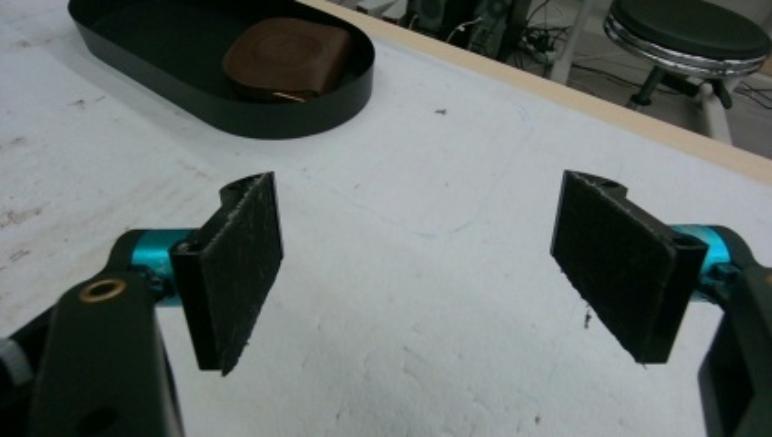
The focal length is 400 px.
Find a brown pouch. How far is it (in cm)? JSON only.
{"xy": [284, 59], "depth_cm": 30.2}
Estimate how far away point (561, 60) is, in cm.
158.1
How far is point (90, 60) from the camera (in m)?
0.339
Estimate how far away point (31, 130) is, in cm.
27.4
